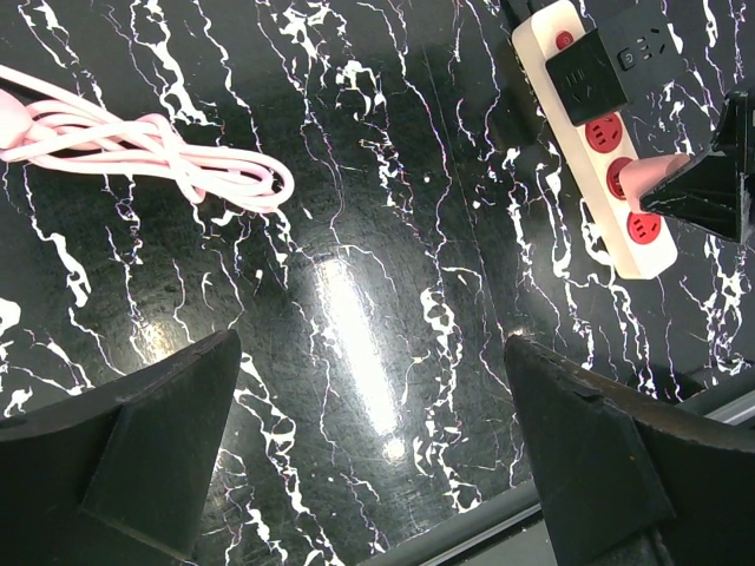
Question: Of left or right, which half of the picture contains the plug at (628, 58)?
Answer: right

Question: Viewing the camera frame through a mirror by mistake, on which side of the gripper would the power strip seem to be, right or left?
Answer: left

